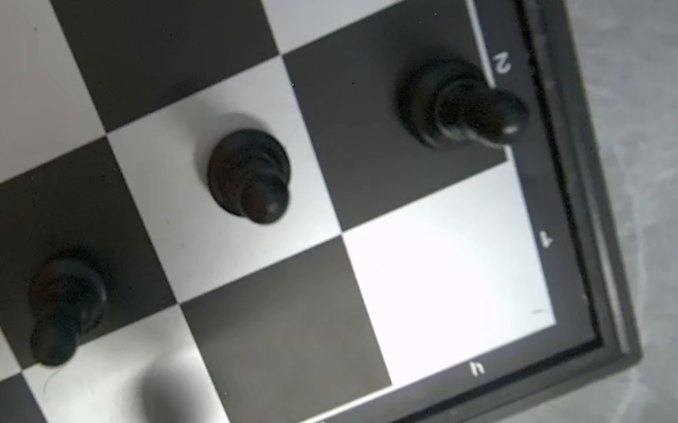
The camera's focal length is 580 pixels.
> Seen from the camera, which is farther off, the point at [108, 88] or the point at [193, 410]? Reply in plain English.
Between the point at [108, 88] and the point at [193, 410], the object deeper in the scene is the point at [193, 410].
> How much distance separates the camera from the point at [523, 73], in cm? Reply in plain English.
The camera's distance to the point at [523, 73] comes out to 12.3 cm.
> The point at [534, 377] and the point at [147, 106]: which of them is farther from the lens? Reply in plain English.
Comparing the point at [534, 377] with the point at [147, 106], the object at greater depth is the point at [534, 377].
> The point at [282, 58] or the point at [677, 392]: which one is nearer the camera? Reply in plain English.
Of the point at [282, 58] and the point at [677, 392], the one in front from the camera's view is the point at [282, 58].
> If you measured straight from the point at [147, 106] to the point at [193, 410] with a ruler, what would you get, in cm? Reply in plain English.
The straight-line distance between the point at [147, 106] and the point at [193, 410] is 6.2 cm.
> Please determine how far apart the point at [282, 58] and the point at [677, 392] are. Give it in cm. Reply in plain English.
Going straight from the point at [282, 58] to the point at [677, 392] covers 13.9 cm.
